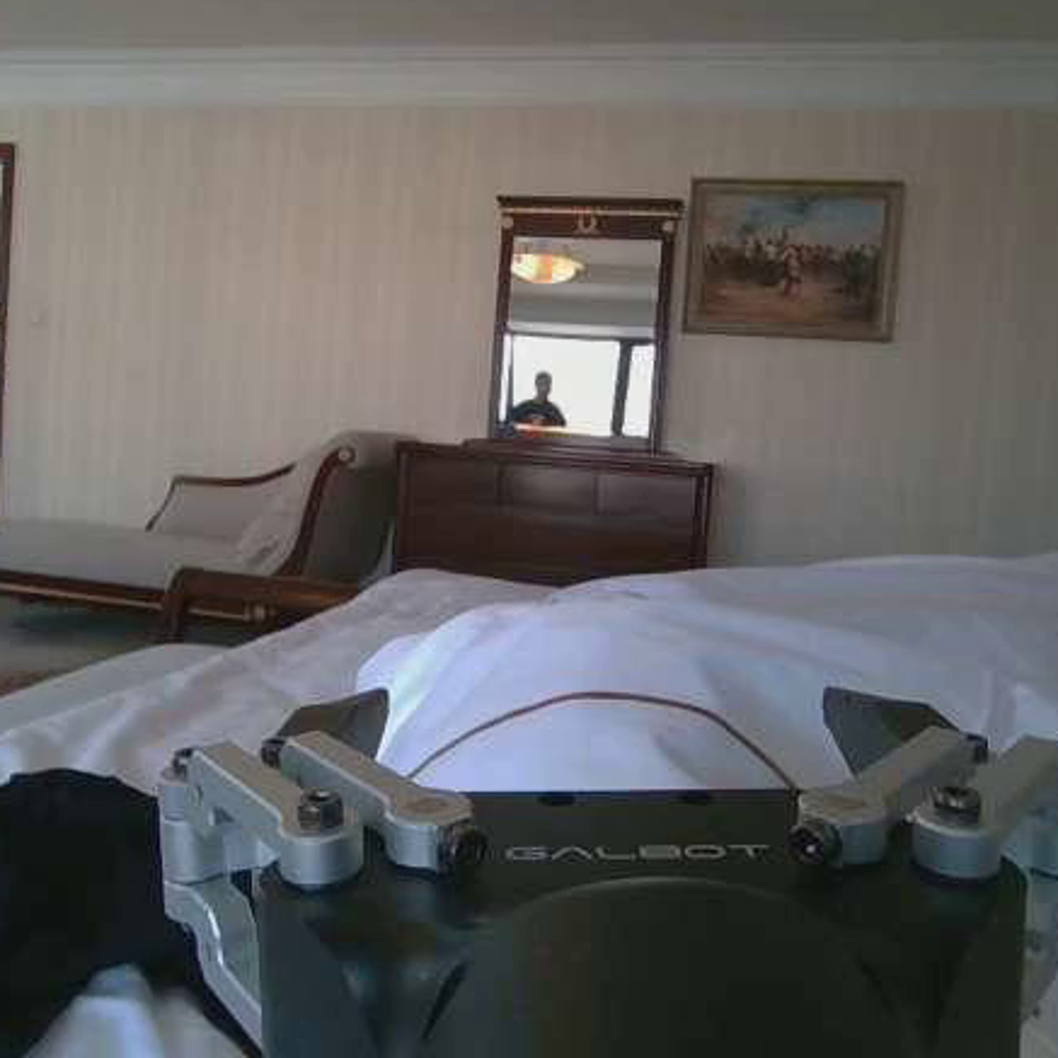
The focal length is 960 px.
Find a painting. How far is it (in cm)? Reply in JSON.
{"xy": [785, 257], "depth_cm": 365.6}
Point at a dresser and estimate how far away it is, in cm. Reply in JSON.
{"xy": [512, 512], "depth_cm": 342.1}
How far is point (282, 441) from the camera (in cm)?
409.1
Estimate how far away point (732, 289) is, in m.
3.700
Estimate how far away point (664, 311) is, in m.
3.723
